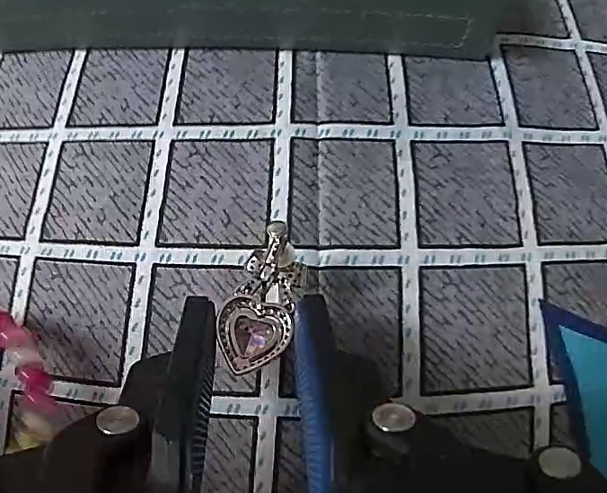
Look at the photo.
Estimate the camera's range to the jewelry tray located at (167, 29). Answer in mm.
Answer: 177mm.
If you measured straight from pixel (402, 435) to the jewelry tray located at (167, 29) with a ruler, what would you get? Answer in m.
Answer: 0.154m.
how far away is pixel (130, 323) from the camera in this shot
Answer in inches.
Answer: 6.0in.
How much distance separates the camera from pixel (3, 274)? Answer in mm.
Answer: 158mm.
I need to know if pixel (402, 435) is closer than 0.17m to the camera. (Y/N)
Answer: Y.
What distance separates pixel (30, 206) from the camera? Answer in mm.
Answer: 166mm.
